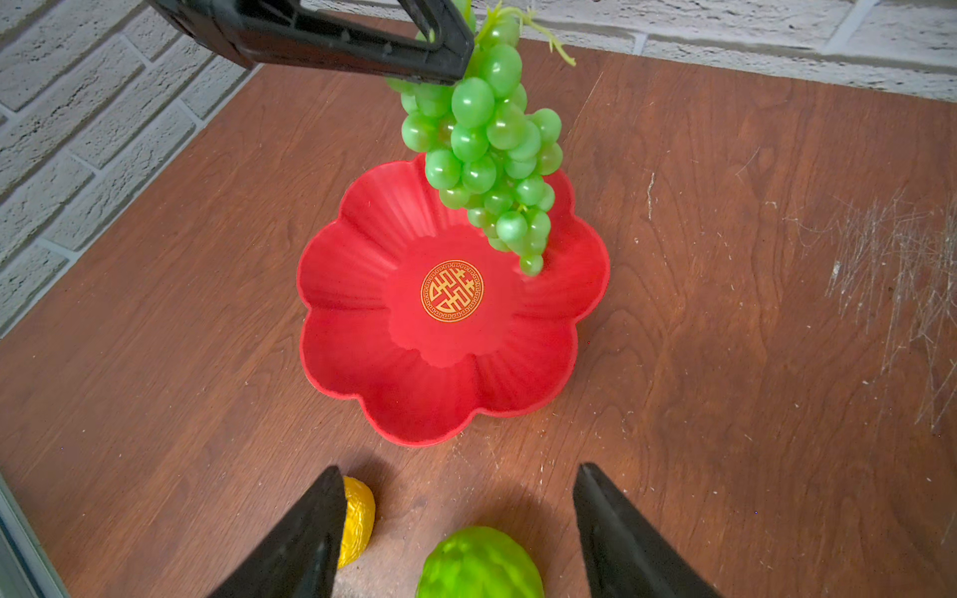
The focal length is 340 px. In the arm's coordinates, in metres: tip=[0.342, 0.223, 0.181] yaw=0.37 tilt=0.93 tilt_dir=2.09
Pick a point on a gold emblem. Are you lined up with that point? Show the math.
Gold emblem: pixel (453, 287)
Where the gripper would land if it went straight down: (505, 471)
Error right in the picture ≈ -0.039 m
Error up in the picture ≈ 0.147 m
Picture right, in the arm's axes = (cos(yaw), sin(yaw)) = (cos(0.37), sin(0.37)) = (0.932, 0.362)
Picture up, in the arm's axes = (-sin(yaw), cos(yaw)) = (-0.362, 0.932)
Move = error right × picture right + error up × picture up = -0.039 × (0.932, 0.362) + 0.147 × (-0.362, 0.932) = (-0.090, 0.123) m
New position = tip + move = (0.342, 0.223) + (-0.090, 0.123) = (0.252, 0.346) m
Length of the move = √((-0.090)² + 0.123²) = 0.152 m
Lined up (within 0.02 m)? 0.152 ≥ 0.02, so no
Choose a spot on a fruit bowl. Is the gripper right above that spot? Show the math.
Fruit bowl: pixel (440, 337)
Where the gripper would land if it went straight down: (505, 471)
Error right in the picture ≈ -0.052 m
Error up in the picture ≈ 0.102 m
Picture right, in the arm's axes = (cos(yaw), sin(yaw)) = (cos(0.37), sin(0.37)) = (0.932, 0.362)
Picture up, in the arm's axes = (-sin(yaw), cos(yaw)) = (-0.362, 0.932)
Move = error right × picture right + error up × picture up = -0.052 × (0.932, 0.362) + 0.102 × (-0.362, 0.932) = (-0.085, 0.076) m
New position = tip + move = (0.342, 0.223) + (-0.085, 0.076) = (0.257, 0.299) m
Length of the move = √((-0.085)² + 0.076²) = 0.114 m
Lined up (within 0.02 m)? 0.114 ≥ 0.02, so no
